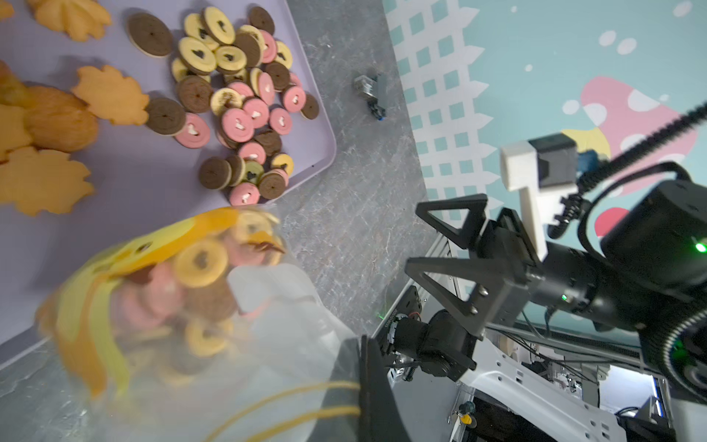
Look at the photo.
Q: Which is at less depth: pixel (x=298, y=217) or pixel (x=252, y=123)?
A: pixel (x=252, y=123)
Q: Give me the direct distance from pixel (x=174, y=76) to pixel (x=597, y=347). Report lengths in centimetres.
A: approximately 88.4 centimetres
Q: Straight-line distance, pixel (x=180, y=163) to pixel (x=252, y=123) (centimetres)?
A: approximately 7.7 centimetres
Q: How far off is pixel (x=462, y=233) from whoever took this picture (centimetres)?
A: approximately 30.3 centimetres
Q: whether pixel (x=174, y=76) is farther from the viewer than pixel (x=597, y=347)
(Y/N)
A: N
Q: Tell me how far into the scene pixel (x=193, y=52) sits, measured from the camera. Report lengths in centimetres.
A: approximately 23.0 centimetres
